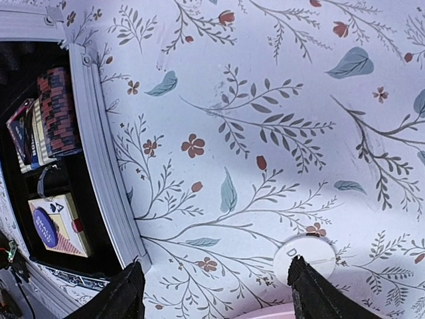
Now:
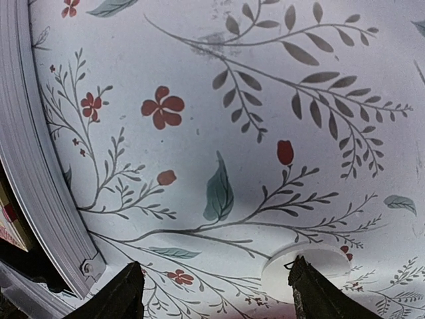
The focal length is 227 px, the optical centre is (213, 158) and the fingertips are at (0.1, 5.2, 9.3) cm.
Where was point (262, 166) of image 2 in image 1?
[249, 172]
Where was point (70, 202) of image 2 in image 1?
[129, 214]
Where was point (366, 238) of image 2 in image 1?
[331, 215]
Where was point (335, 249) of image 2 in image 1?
[311, 227]
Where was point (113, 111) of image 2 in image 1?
[164, 150]
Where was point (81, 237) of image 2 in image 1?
[135, 241]
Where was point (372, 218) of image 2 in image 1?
[329, 199]
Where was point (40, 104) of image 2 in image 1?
[112, 148]
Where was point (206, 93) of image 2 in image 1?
[215, 135]
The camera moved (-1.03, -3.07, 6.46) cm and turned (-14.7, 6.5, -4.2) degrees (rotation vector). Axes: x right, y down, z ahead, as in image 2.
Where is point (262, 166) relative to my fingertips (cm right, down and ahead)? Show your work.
Match in image 1: (249, 172)
Lens distortion: small
Without the rotation = (249, 172) rotated by (14.7, -6.5, 4.2) degrees = (224, 115)
Shift in y = 115 - 166 = -51 px
Pixels from centre = 115 - 158 = -43 px
Depth = (focal length · move down - pixels from centre · move ahead) / shift = (227 · (-3.07) - (-43) · 6.46) / (-51) = (-696.89 - (-277.78)) / (-51) = -419.11 / (-51) = 8.2 cm
Right of the camera = (x - centre x) · depth / focal length = (262 - 213) · 8.2 / 227 = 1.8 cm
Down from the camera = (y - centre y) · depth / focal length = (166 - 158) · 8.2 / 227 = 0.3 cm
From the fingertips = (right, down, depth) - fingertips = (1.8, 0.3, 8.2) - (0.1, 5.2, 9.3) = (1.7, -4.9, -1.1) cm
Would the fingertips close on that exact spot? no
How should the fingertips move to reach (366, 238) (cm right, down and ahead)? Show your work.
Match in image 1: (331, 215)
Lens distortion: too large to triangulate
Estimated depth ≈ 8.5 cm
Right of the camera ≈ 7.2 cm
Down from the camera ≈ 3.8 cm
From the fingertips = (right, down, depth) - fingertips = (7.2, 3.8, 8.5) - (0.1, 5.2, 9.3) = (7.1, -1.4, -0.8) cm
Would the fingertips close on that exact spot? no
